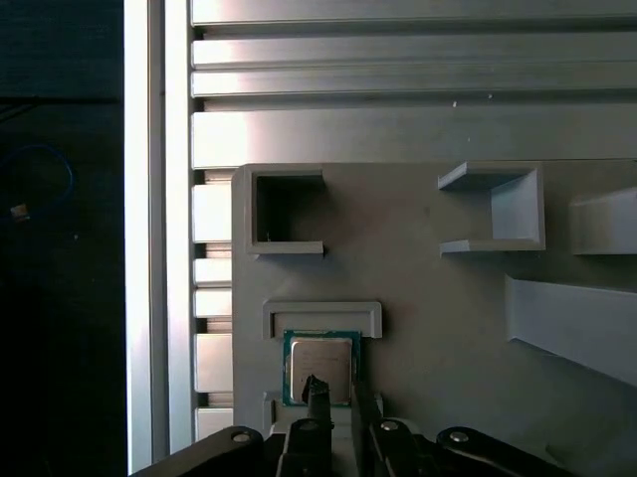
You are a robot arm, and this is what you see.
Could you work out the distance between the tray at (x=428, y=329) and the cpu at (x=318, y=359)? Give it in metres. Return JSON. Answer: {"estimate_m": 0.059}
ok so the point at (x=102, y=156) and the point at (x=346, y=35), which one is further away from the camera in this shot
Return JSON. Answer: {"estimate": "point at (x=102, y=156)"}
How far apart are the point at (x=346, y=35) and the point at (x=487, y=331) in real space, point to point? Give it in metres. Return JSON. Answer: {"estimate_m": 0.177}
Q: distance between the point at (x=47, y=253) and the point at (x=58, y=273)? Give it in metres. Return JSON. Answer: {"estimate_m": 0.064}
